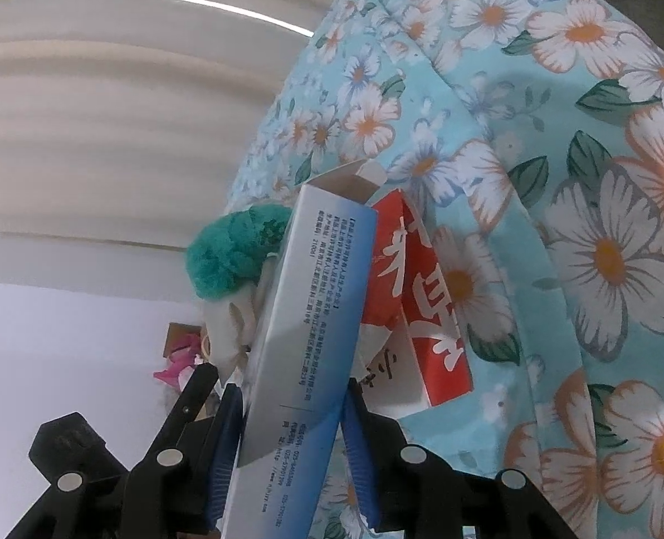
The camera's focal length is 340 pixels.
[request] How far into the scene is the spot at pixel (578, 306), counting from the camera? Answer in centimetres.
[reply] I'd estimate 11.2 centimetres.
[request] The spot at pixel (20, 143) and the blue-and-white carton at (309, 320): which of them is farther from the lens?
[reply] The spot at pixel (20, 143) sits farther back.
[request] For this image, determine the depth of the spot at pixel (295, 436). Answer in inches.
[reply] The camera is 3.9 inches from the spot at pixel (295, 436).
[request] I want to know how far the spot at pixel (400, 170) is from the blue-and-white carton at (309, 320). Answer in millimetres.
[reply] Estimated: 137 millimetres.
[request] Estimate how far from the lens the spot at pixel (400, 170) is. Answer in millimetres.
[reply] It's 210 millimetres away.
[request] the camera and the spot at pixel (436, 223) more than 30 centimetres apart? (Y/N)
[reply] N.
